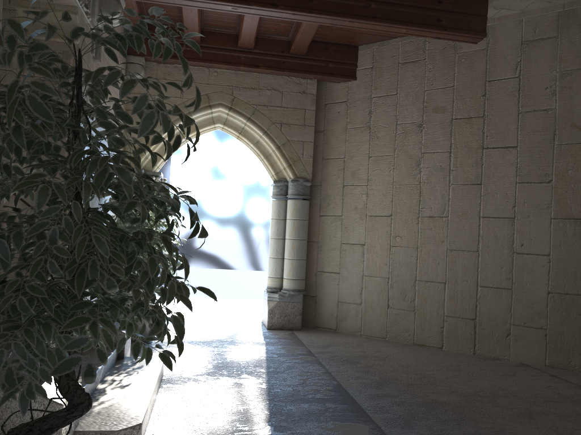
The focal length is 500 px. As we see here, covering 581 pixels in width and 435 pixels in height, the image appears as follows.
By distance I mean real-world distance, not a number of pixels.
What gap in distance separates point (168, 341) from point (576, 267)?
4.16 m

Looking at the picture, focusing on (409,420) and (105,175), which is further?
(409,420)

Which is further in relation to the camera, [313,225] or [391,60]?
[313,225]

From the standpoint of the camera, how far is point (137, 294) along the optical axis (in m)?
1.21

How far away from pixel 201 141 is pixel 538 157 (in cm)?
466

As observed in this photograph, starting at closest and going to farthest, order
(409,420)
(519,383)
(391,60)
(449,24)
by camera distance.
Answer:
(409,420), (519,383), (449,24), (391,60)

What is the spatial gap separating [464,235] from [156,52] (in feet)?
14.1

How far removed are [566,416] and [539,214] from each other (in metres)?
2.09

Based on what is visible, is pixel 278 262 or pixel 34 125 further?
pixel 278 262

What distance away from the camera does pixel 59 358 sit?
1210mm

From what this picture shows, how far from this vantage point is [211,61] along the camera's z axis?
5.55 m

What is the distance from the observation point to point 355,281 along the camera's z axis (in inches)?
226

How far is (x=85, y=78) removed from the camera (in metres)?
1.25

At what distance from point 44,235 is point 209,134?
652 cm

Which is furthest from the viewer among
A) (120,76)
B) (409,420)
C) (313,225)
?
(313,225)

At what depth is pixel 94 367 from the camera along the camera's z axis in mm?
1117

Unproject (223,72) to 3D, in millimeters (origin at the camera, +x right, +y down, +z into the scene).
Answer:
(-763, -1912, 5706)

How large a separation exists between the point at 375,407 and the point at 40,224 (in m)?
2.53

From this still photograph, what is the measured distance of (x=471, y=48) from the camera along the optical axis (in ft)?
16.7

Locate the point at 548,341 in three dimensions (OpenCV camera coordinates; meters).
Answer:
(2.35, 0.92, 4.58)

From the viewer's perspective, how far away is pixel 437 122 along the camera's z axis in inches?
207

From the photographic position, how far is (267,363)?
13.5 feet

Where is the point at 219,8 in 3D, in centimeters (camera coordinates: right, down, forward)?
(-59, -195, 420)
